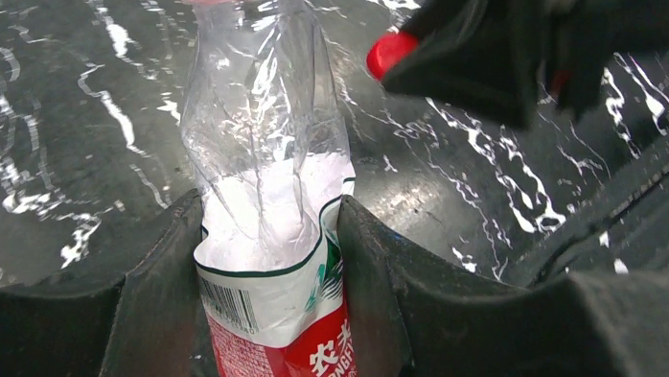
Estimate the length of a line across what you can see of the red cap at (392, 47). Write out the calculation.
True span ≈ 2.9 cm
Edges: (369, 69), (408, 33)
Span in pixels = sqrt((408 - 369)^2 + (69 - 33)^2) = 53 px
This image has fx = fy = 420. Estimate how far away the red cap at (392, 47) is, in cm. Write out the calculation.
Depth = focal length * true span / span in pixels = 420 * 2.9 / 53 = 23.0 cm
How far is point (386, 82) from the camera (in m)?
0.229
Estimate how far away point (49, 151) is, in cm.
31.6
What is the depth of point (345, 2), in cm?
36.3
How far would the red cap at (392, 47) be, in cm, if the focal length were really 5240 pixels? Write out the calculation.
Depth = focal length * true span / span in pixels = 5240 * 2.9 / 53 = 286.7 cm
